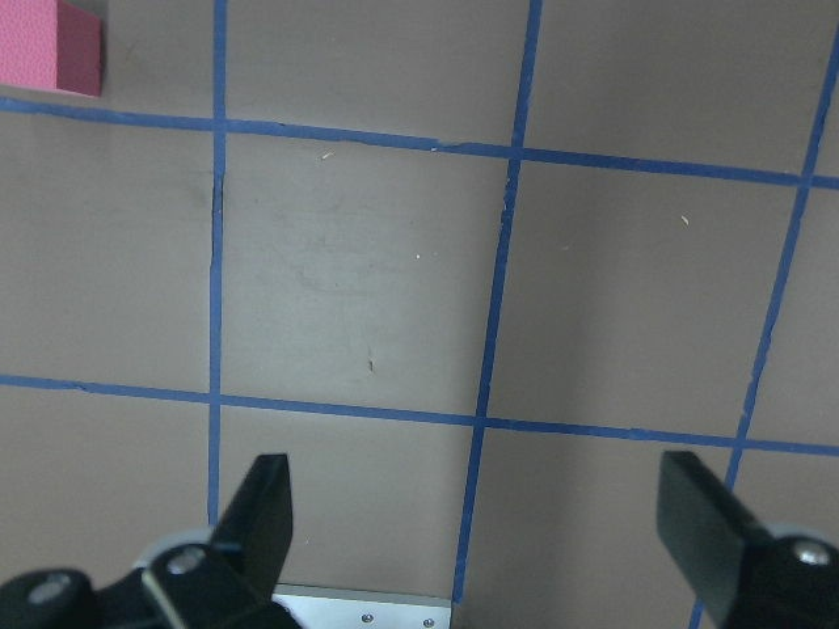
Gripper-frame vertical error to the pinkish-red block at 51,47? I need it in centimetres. Up: 16 cm.
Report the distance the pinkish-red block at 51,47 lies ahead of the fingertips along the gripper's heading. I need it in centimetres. Approx. 30 cm.
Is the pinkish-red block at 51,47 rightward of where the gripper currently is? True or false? False.
